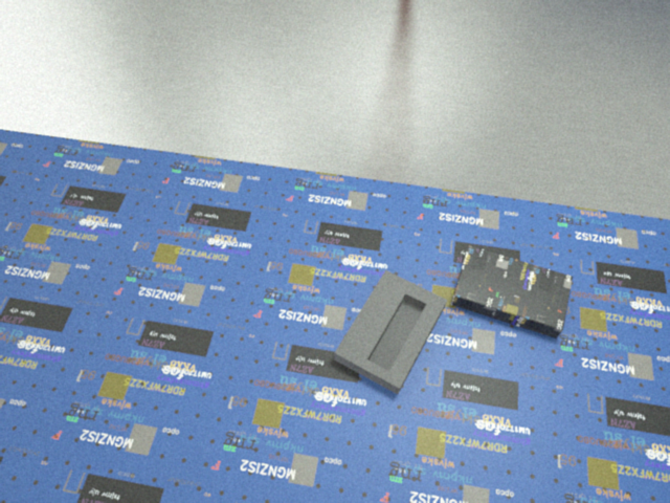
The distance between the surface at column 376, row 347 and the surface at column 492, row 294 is 15 centimeters.
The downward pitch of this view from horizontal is 58°.
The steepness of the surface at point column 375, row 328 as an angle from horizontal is 0°.
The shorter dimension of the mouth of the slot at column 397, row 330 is 3 centimeters.
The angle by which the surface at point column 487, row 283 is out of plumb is 90°.
